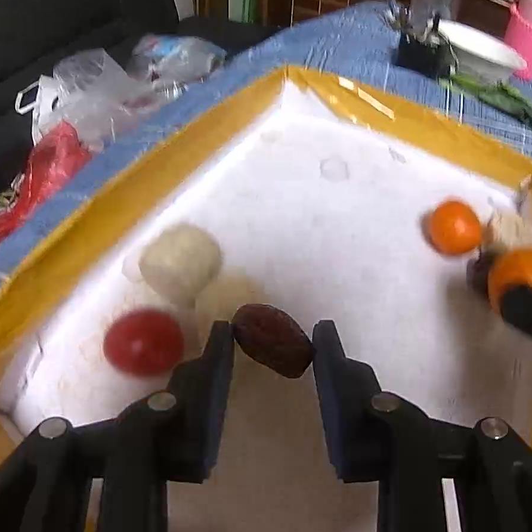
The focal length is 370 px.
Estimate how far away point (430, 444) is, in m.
0.062
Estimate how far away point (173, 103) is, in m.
0.297
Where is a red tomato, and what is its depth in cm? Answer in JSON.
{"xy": [145, 341], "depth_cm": 12.9}
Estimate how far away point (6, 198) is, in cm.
64.5
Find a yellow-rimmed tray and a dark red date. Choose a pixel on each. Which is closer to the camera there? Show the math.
Yellow-rimmed tray: pixel (448, 137), depth ≈ 25.8 cm
Dark red date: pixel (276, 347), depth ≈ 11.0 cm
Comparison: 11.0 < 25.8
Answer: dark red date
